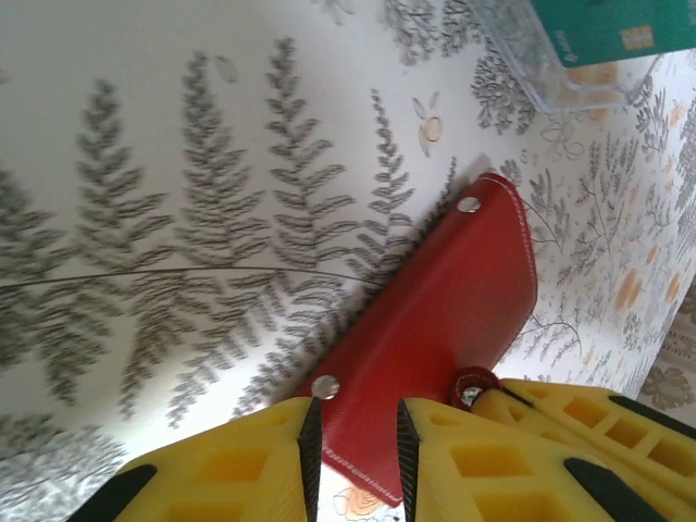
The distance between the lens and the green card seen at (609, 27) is 14 centimetres.
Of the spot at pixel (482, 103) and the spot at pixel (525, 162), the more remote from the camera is the spot at pixel (525, 162).
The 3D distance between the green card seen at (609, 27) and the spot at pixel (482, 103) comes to 5 centimetres.
